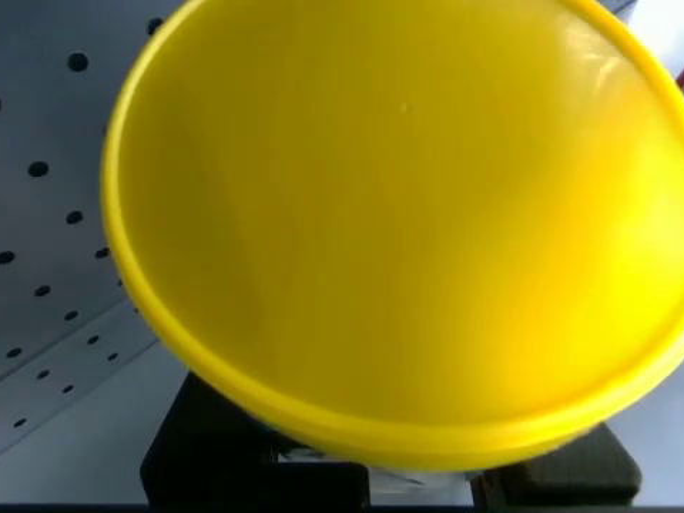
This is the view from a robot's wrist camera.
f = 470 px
From the viewpoint of this photo, point column 74, row 203 is one hundred sixty-two millimetres away.
From the viewpoint of this photo, point column 148, row 352 is two hundred sixty-one millimetres away.
In this image, the depth of point column 128, row 418 is roughly two hundred forty-two millimetres.
Point column 52, row 329 has a depth from the camera of one hundred ninety-eight millimetres.
The z-distance from the camera to point column 22, row 419 is two hundred twenty-five millimetres.
